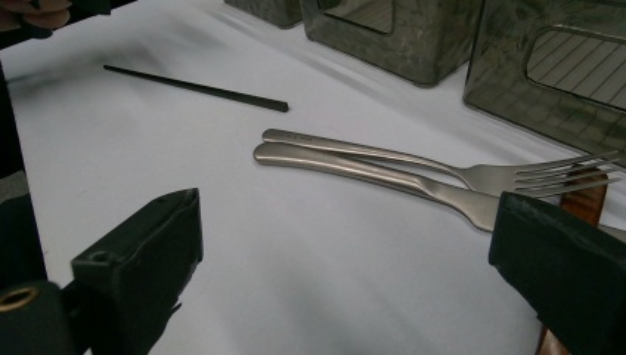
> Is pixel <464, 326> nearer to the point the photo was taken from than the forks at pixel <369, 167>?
yes
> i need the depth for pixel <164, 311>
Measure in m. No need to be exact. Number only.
0.07
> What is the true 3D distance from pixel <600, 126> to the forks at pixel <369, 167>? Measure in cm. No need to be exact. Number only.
12
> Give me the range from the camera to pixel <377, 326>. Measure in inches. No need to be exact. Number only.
5
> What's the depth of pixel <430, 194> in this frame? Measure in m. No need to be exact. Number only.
0.17
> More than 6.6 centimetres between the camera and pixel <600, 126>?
yes
